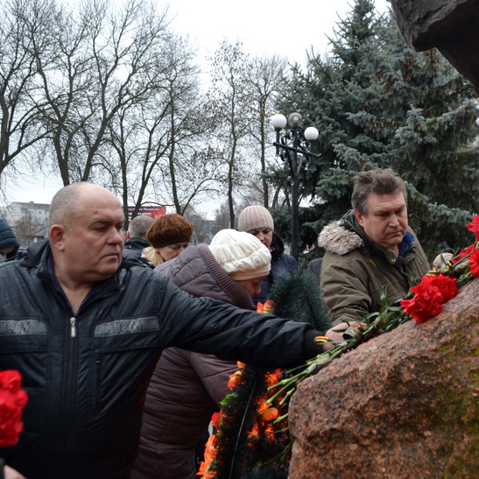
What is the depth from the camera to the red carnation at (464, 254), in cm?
164.1
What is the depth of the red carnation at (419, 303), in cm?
135.4
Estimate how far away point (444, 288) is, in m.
1.39
